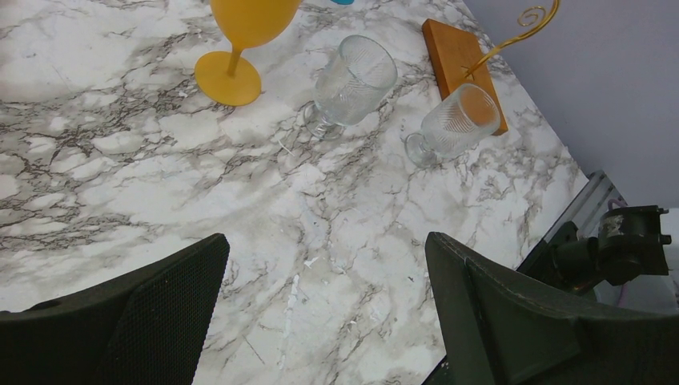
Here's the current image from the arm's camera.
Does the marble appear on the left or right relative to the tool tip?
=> Left.
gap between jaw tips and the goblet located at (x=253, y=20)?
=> 0.225 metres.
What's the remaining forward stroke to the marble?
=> 0.147 metres.
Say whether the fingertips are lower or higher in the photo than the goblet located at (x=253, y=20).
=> Lower.
